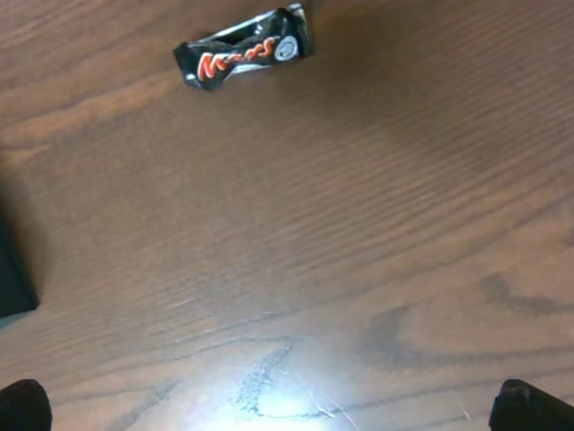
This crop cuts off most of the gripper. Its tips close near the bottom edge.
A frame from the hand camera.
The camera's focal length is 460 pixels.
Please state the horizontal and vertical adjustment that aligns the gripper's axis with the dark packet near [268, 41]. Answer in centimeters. Left: 0.2 cm, up: 7.2 cm
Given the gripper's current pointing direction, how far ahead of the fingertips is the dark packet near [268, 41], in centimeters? 21.9 cm
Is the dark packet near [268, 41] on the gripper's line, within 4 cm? Nope
